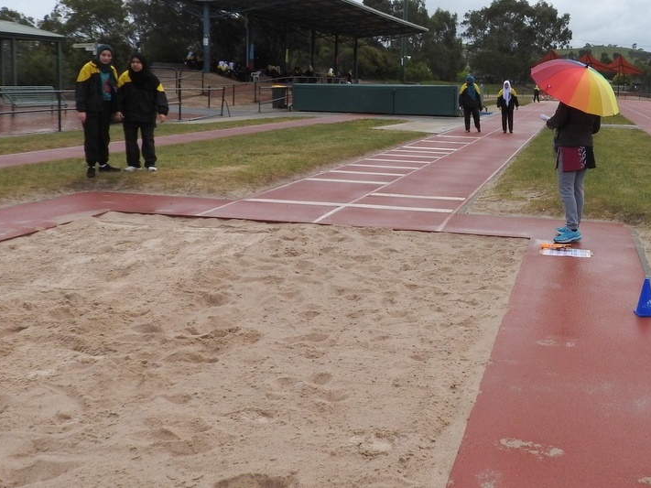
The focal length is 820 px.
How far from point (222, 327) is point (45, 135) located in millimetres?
14828

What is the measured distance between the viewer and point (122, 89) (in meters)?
11.9

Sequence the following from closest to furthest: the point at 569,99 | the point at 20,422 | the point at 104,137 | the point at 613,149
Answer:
the point at 20,422 < the point at 569,99 < the point at 104,137 < the point at 613,149

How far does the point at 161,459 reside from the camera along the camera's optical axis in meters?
3.75

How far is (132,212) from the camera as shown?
9.60 metres

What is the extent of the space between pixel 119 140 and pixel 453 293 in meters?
13.4

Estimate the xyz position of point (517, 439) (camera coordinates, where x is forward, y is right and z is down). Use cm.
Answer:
(400, 94, 96)

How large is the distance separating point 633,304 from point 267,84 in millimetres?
43331

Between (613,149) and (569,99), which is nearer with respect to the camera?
(569,99)

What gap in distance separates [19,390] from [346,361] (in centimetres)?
190

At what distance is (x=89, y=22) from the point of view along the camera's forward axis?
5460 centimetres

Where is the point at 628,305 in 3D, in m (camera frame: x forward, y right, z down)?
(6.44, 2.38, 0.48)

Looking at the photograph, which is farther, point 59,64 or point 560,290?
point 59,64

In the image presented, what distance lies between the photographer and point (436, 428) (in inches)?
162

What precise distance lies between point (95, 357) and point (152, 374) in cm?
48

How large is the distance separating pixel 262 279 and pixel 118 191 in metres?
5.13

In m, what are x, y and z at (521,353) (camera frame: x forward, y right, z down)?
(5.30, 1.27, 0.71)

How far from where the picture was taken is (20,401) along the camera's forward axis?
4.36 metres

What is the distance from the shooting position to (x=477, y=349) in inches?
209

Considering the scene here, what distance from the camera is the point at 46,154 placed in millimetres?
15586

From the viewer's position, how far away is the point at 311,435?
4019 mm

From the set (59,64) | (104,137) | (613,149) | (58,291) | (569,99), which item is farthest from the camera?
(59,64)

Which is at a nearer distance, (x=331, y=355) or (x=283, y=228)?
(x=331, y=355)
